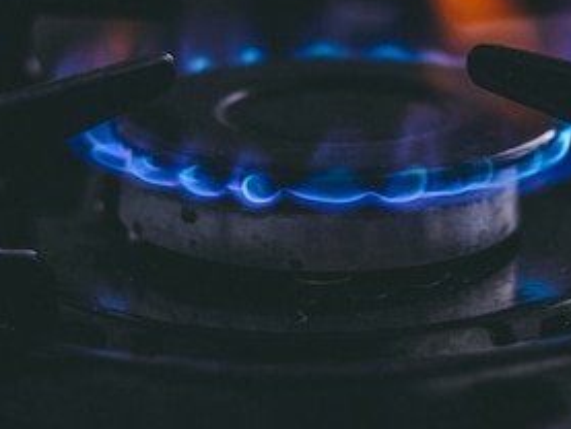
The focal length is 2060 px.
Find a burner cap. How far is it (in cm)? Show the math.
Pixel: (330, 163)
Endpoints: (132, 172), (557, 139)
Size in the image = √((557 − 132)² + (172 − 139)²) = 426 px
True size ≈ 7.2 cm
Depth = focal length × true size ÷ size in the image = 2060 × 7.2 ÷ 426 = 34.8 cm
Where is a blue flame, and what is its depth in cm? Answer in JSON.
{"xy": [337, 178], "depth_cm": 33.6}
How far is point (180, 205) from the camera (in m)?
0.344
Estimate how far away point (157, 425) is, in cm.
30.1
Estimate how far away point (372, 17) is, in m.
0.507
